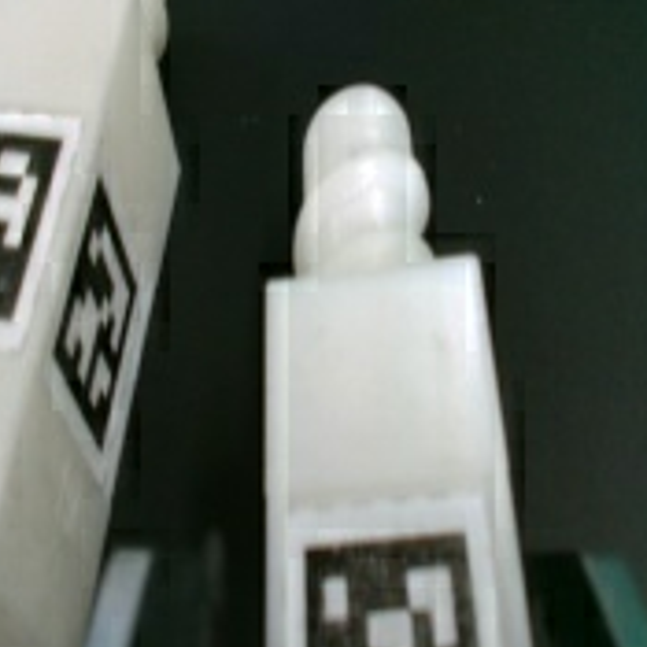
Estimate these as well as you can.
- point (x=271, y=637) distance from viewpoint (metres): 0.067
- point (x=175, y=79) range from camera (metres): 0.136
- point (x=197, y=142) range from camera (metres): 0.130
- less depth (point (x=31, y=500) vs point (x=589, y=42)): point (x=31, y=500)
- depth of point (x=408, y=327) (metres): 0.077
- point (x=105, y=83) distance to camera (metres): 0.094
- point-to-point distance point (x=197, y=142)–point (x=408, y=327) (metres): 0.070
- point (x=589, y=42) → point (x=105, y=83) length (metres): 0.106
